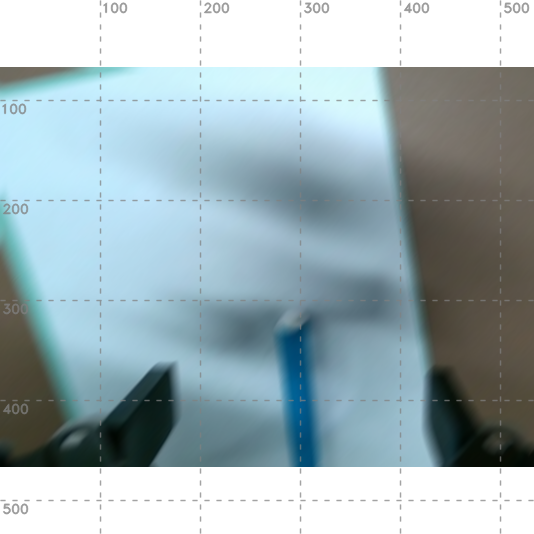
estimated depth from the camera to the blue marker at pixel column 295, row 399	24.4 cm.
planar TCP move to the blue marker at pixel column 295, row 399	Left: 1.0 cm / down: 5.0 cm.
